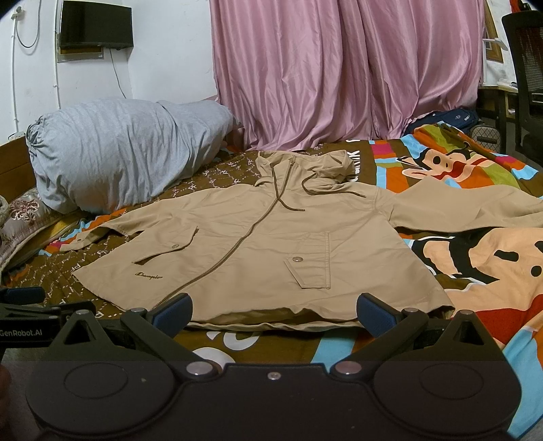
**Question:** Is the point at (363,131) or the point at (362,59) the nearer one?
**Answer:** The point at (362,59)

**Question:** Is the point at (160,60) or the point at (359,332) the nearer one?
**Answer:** The point at (359,332)

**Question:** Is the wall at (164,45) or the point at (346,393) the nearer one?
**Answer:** The point at (346,393)

